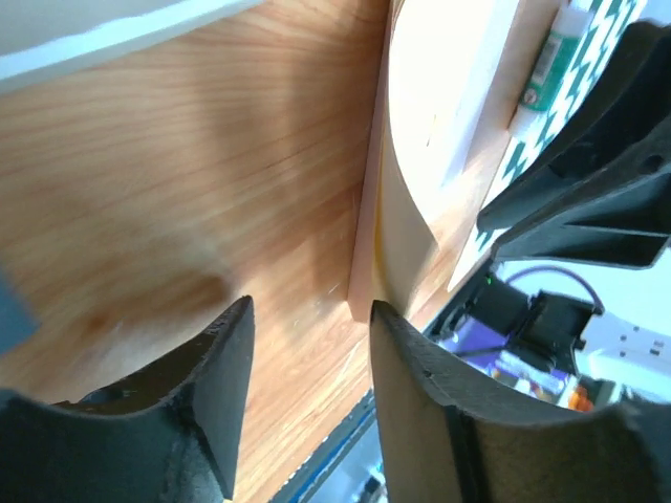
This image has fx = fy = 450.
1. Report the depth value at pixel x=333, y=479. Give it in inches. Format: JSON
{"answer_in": 19.8}
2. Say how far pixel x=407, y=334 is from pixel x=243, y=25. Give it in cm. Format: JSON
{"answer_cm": 8.0}
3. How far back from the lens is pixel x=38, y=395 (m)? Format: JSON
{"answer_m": 0.104}
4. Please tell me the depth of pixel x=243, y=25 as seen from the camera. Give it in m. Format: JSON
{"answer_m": 0.098}
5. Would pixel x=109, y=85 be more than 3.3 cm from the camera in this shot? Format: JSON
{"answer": true}
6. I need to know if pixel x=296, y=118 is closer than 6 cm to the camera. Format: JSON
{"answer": false}
